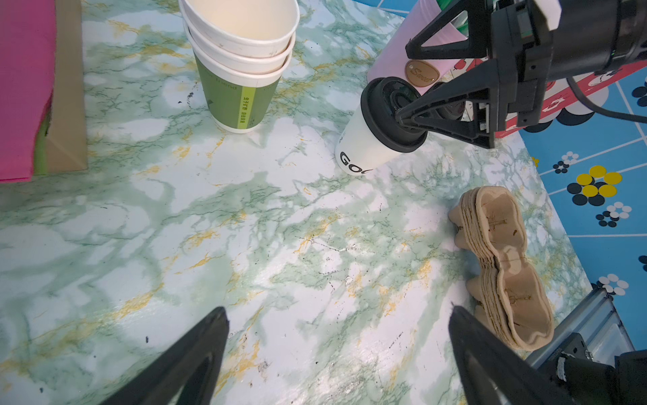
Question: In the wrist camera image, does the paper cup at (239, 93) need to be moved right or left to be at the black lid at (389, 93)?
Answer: right

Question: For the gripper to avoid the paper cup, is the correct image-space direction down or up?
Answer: down

